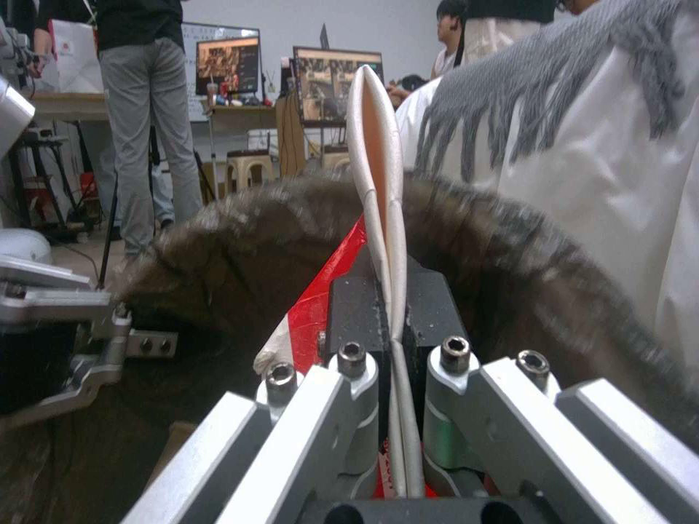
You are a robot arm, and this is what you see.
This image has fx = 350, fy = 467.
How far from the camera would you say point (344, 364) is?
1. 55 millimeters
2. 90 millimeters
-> 2
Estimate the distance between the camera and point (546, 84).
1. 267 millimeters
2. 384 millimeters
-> 2
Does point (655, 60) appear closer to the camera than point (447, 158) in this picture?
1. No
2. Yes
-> 2
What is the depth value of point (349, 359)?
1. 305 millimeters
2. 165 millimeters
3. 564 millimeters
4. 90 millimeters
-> 4
